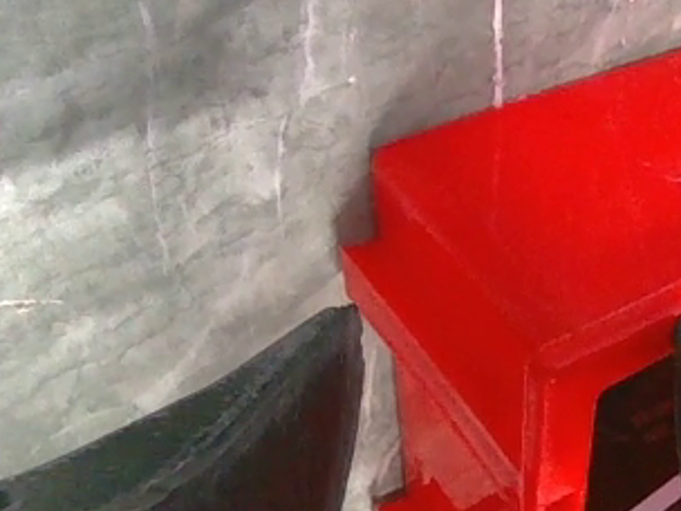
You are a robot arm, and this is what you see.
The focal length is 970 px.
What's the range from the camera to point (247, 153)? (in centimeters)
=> Roughly 19.0 cm.
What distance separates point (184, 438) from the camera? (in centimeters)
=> 9.9 cm, roughly.
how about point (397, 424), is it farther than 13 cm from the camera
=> yes
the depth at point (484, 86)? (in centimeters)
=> Roughly 20.5 cm from the viewpoint.
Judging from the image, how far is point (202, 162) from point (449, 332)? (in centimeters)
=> 5.5 cm
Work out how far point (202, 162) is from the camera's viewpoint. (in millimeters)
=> Point (202, 162) sits about 188 mm away.
